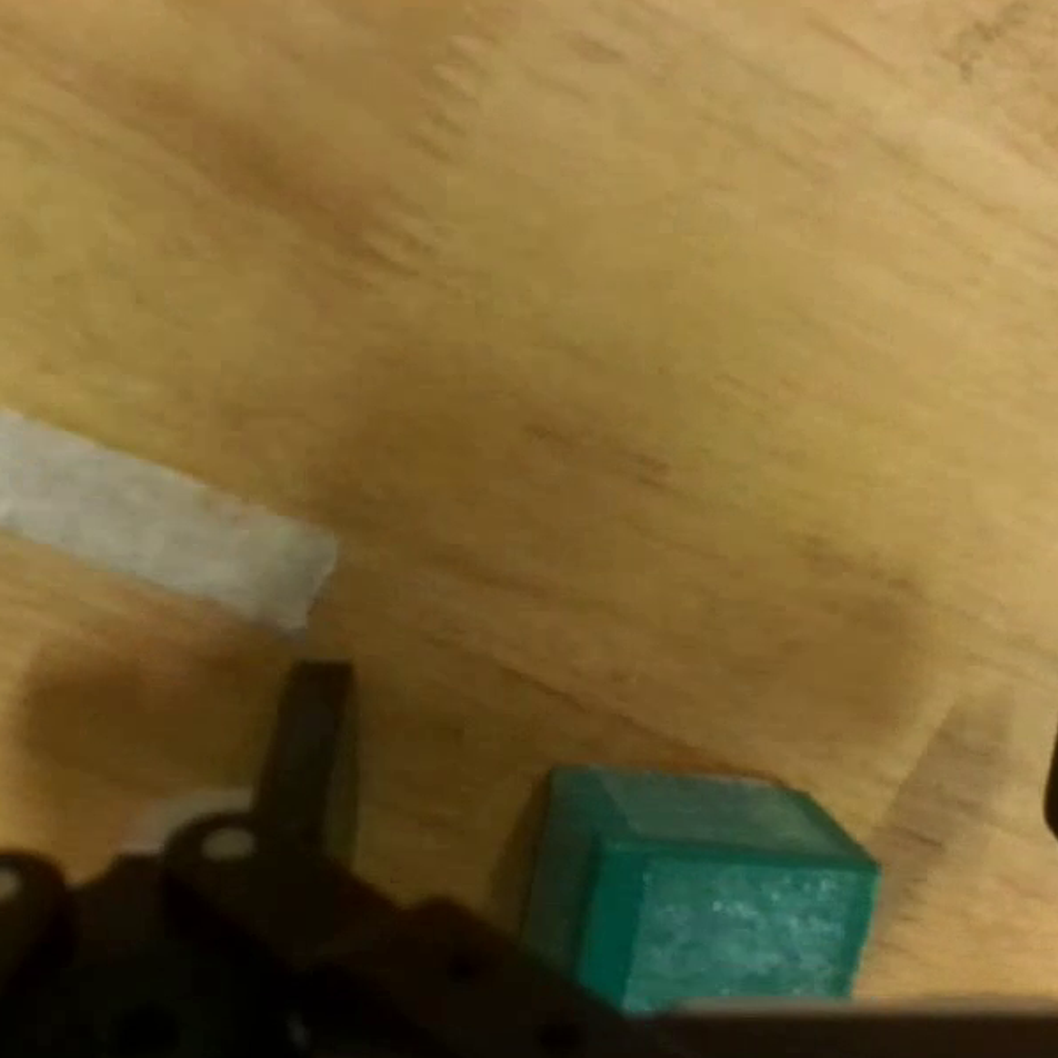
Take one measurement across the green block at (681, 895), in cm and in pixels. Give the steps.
Physical size ≈ 4.3 cm
Edge pixels: (526, 880), (872, 914)
Size in the image = √((872 - 526)² + (914 - 880)²) = 348 px
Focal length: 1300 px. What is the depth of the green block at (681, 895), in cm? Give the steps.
Depth = focal length × physical size / size in the image = 1300 × 4.3 / 348 = 16.1 cm
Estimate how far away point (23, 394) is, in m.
0.145
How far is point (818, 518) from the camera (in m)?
0.166
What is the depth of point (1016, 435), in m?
0.168
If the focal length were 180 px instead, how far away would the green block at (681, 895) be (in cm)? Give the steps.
Depth = focal length × physical size / size in the image = 180 × 4.3 / 348 = 2.2 cm
